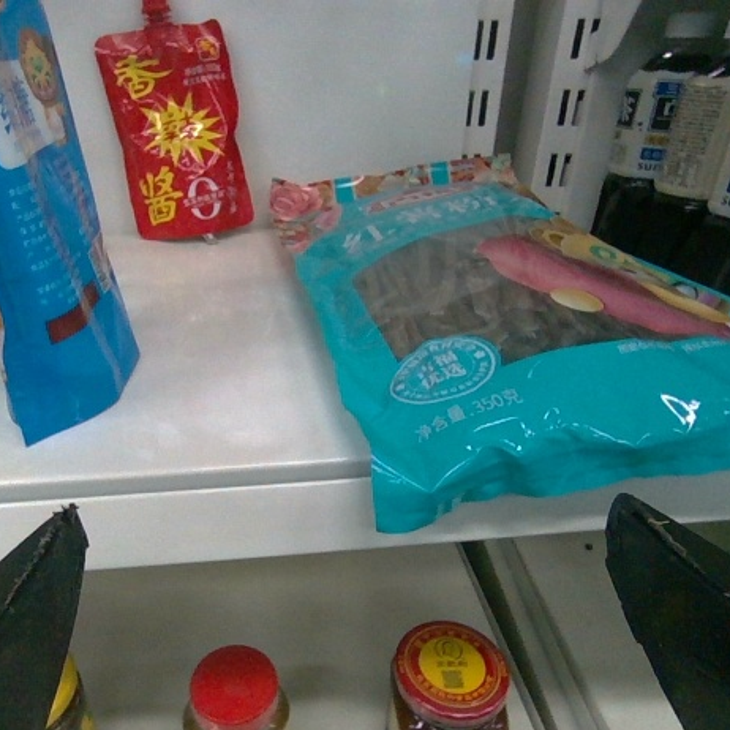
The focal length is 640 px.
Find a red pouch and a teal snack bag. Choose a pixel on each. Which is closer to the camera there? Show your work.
Red pouch: pixel (173, 135), depth ≈ 47.5 cm
Teal snack bag: pixel (523, 348), depth ≈ 24.6 cm
Depths: 24.6 < 47.5
Closer to the camera: teal snack bag
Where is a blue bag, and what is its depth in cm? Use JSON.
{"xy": [24, 206], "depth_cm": 22.1}
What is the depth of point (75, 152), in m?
0.292
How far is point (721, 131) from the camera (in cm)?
39.6
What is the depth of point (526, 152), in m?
0.542
